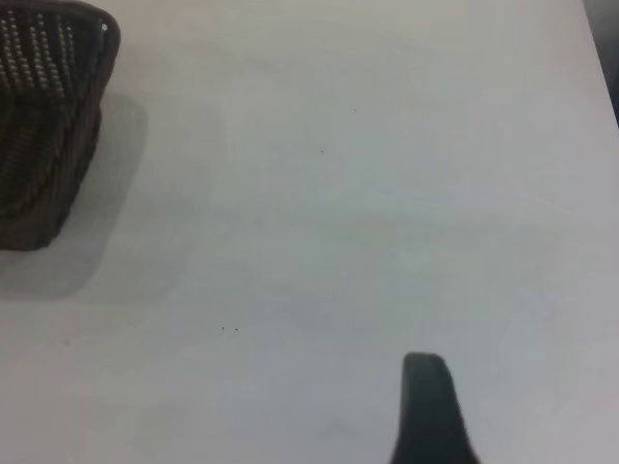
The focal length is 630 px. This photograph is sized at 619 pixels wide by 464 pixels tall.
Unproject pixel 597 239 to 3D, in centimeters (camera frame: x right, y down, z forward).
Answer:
(23.7, 0.6, 52.0)

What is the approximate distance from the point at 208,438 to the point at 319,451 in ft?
0.24

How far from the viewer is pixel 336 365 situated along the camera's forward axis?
44.8 cm

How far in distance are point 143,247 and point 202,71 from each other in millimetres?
189

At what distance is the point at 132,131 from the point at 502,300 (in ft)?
1.10

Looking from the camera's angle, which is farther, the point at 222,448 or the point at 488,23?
the point at 488,23

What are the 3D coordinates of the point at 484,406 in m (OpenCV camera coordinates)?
(0.122, 0.123, 0.441)

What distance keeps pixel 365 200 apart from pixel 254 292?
0.409 ft

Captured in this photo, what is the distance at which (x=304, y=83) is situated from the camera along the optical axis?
1.916ft

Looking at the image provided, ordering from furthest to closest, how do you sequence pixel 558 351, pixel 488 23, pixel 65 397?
pixel 488 23 > pixel 558 351 > pixel 65 397

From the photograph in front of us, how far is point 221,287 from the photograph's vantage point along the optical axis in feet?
1.55

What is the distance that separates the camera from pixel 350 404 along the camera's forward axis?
1.425ft

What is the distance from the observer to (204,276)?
475 millimetres

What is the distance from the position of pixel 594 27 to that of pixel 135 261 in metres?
0.59

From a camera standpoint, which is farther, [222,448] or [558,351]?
[558,351]

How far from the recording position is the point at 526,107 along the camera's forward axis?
589mm

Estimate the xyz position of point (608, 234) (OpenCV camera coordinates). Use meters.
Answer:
(0.247, 0.002, 0.523)

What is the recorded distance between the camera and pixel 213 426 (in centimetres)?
42.0

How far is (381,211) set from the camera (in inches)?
20.37

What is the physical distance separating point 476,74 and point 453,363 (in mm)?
293

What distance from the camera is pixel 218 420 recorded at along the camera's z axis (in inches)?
16.63

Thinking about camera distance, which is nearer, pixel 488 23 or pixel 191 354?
pixel 191 354

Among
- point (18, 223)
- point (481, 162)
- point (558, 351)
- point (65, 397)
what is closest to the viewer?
point (18, 223)
